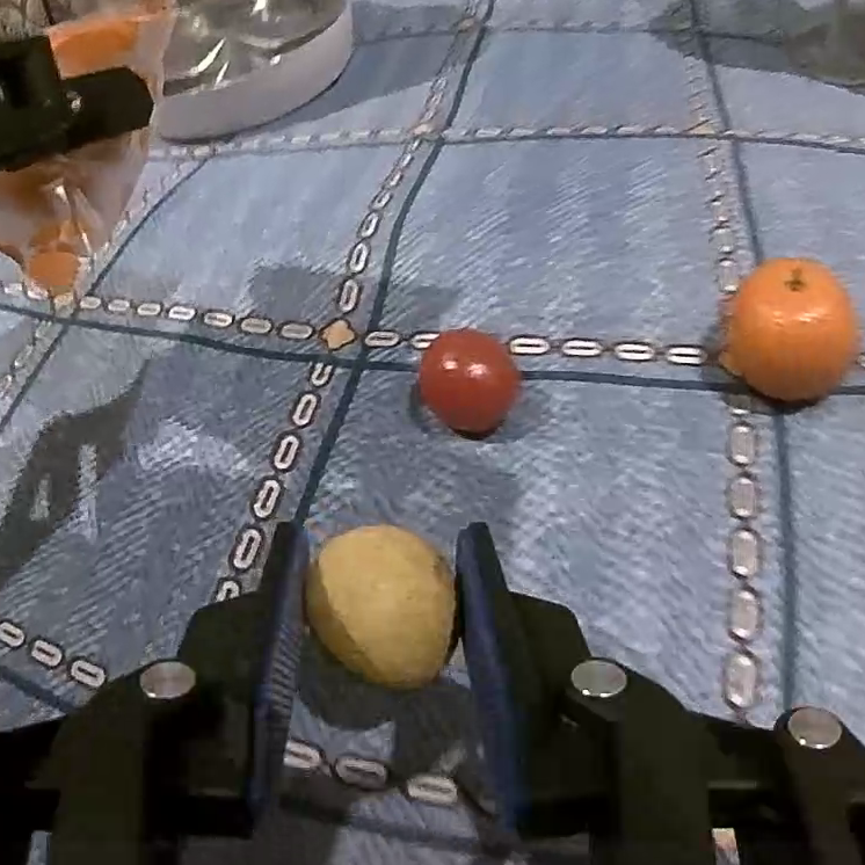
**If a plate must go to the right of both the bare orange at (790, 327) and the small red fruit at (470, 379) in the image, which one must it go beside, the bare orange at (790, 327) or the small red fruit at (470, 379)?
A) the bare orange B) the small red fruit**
A

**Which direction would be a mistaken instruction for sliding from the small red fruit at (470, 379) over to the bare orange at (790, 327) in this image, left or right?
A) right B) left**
B

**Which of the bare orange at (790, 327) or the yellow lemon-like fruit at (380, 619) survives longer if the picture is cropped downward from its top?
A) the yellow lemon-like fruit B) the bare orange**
A

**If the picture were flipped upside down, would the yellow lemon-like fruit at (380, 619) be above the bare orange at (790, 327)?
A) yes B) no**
A

